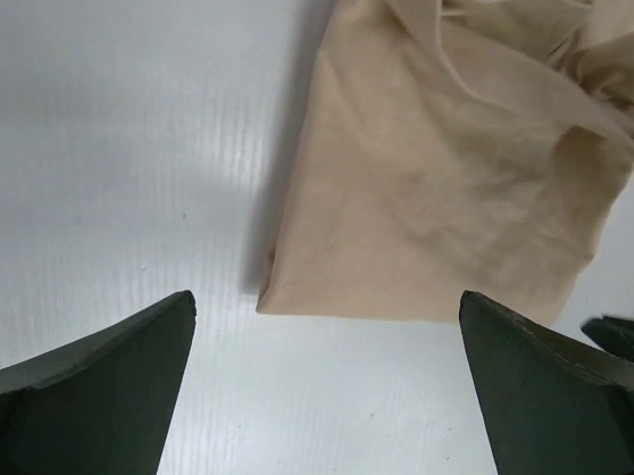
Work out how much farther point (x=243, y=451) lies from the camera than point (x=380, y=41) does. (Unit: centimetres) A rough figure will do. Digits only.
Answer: 3
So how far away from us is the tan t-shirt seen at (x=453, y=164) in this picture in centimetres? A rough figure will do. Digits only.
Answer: 26
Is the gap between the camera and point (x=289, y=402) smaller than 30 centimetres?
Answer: yep
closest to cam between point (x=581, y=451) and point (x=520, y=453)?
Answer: point (x=581, y=451)
